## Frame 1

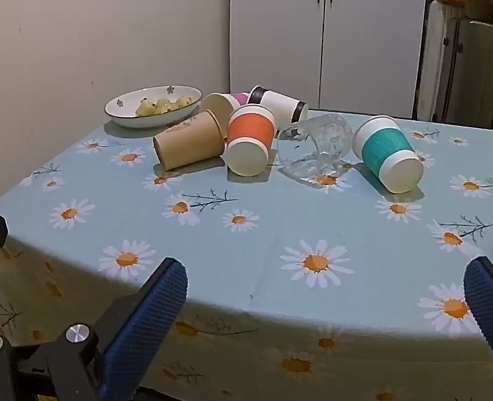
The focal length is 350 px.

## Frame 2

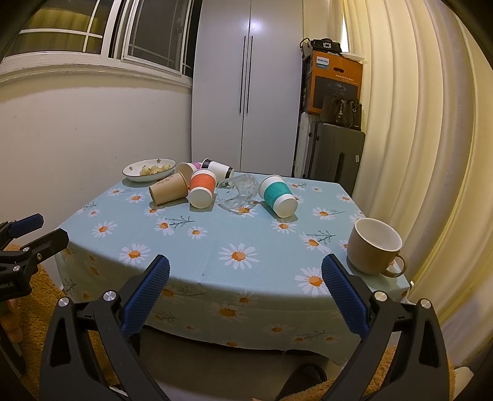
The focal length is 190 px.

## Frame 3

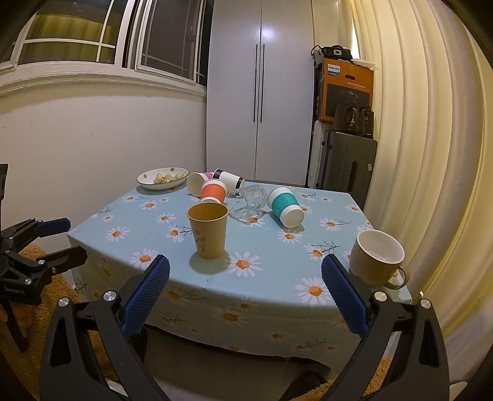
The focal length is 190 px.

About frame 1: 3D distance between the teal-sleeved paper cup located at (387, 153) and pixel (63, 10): 883 mm.
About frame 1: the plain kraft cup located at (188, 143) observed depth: 464 mm.
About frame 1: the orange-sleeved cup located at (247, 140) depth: 430 mm.
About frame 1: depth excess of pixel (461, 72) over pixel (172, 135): 577 mm.
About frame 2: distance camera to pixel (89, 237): 301 mm.
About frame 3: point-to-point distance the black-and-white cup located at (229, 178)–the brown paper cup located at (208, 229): 307 mm.
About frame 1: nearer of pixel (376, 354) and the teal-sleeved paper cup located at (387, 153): Pixel (376, 354).
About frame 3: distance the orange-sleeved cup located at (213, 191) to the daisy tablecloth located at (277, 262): 239 mm.
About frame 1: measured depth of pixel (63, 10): 733 mm.
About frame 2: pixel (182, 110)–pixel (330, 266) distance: 1769 mm.
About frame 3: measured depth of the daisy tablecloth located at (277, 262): 331 mm.
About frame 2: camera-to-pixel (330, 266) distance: 99 mm.
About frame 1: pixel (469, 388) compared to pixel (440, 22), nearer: Pixel (469, 388).
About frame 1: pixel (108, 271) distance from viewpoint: 316 mm.
